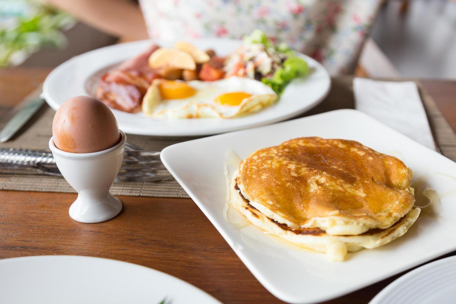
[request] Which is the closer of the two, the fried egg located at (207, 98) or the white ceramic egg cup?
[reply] the white ceramic egg cup
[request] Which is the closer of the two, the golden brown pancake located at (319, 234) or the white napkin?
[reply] the golden brown pancake
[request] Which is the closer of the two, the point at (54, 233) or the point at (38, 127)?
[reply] the point at (54, 233)
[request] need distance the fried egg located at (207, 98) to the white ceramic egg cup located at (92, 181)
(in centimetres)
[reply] 20.1 centimeters
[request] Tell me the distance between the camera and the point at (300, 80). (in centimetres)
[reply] 57.6 centimeters
